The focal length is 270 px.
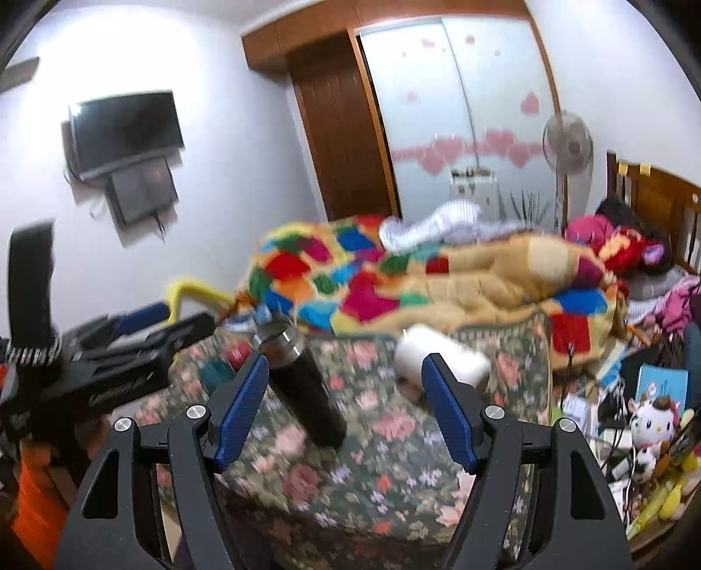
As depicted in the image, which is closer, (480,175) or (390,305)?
(390,305)

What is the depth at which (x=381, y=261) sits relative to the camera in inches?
37.80

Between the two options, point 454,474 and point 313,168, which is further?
point 313,168

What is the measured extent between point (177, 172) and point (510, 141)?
7.597 feet

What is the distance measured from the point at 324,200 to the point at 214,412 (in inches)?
121.38

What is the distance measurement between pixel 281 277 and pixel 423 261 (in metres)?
0.48

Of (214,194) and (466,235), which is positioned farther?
(214,194)

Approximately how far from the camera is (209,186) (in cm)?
157.4

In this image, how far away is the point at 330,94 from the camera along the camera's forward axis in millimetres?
2280

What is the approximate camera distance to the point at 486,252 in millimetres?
692

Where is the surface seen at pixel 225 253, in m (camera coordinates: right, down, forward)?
(-0.799, -0.251, 1.733)

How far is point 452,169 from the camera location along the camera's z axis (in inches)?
72.19

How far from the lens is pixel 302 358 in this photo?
26.8 cm

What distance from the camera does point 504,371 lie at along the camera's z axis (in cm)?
38.2

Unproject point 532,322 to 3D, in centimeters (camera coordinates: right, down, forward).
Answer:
(41.5, 7.1, 48.2)

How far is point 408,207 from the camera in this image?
2126 millimetres

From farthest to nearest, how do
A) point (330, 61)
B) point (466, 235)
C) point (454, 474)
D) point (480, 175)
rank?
1. point (330, 61)
2. point (480, 175)
3. point (466, 235)
4. point (454, 474)

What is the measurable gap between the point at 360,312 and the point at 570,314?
55.6 cm

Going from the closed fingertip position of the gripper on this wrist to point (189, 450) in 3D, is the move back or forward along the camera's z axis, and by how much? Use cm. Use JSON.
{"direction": "back", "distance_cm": 7.3}

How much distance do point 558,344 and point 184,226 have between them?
5.868ft

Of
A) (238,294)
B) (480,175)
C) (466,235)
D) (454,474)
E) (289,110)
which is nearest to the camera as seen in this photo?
(454,474)

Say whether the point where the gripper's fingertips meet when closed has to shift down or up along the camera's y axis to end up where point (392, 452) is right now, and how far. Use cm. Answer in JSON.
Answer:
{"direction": "down", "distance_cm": 18.0}

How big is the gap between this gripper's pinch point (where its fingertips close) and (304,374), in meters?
0.16

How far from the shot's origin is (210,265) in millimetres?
1602

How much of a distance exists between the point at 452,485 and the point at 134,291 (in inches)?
58.28

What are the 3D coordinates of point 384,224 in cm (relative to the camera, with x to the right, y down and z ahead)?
(19.0, -29.5, 119.3)

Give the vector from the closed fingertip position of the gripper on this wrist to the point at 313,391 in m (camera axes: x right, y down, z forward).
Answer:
(-0.033, 0.077, 0.159)
